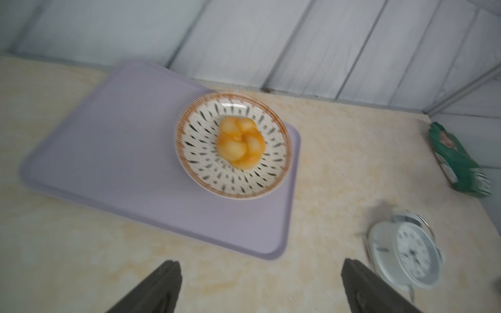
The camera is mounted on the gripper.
Operator: From the viewpoint of someone looking out from the camera, is the clock on their right or left?
Robot: right
Operator: To push the clock off the nearer of the photo's left and right edges, which side of it do I poke, left or right?
Robot: left
